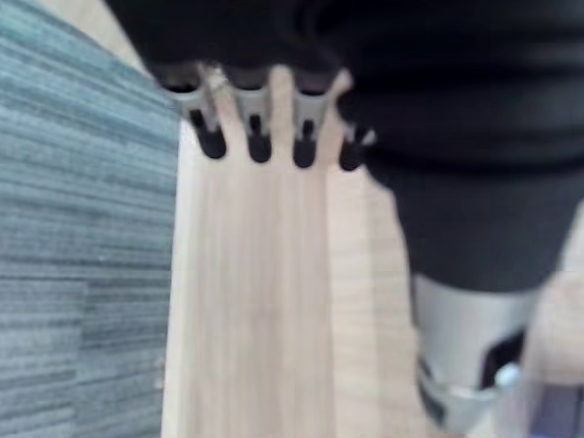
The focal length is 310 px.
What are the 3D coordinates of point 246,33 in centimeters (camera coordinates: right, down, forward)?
(-0.9, -3.7, 6.4)

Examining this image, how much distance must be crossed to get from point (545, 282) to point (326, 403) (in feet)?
2.331

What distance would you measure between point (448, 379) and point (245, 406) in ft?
1.787

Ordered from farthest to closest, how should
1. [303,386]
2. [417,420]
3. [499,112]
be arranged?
1. [303,386]
2. [417,420]
3. [499,112]

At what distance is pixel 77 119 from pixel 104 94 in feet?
0.211

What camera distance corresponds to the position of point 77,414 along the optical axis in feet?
1.334

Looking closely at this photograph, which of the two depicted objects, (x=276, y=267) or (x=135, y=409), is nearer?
(x=135, y=409)

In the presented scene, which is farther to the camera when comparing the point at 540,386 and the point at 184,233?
the point at 184,233

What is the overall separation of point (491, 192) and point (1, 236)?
0.517 meters

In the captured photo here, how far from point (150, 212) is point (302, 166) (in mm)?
437

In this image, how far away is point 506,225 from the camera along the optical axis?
3.8 cm

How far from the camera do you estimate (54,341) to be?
0.404 metres

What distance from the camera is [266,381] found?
541mm

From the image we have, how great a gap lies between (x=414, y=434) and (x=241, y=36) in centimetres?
66.6

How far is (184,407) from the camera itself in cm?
43.9

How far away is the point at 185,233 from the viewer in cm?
51.6

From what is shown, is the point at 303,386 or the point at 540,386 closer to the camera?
the point at 540,386

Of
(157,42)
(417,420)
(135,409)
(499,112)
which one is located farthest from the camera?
(417,420)

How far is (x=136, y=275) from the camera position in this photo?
49.0cm

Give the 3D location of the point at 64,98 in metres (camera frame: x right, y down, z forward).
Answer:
(-0.330, -0.175, 0.466)

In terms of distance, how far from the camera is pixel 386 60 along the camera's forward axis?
0.156ft

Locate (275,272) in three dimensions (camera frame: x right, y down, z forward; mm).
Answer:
(-33, 104, 600)

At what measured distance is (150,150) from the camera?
1.784ft
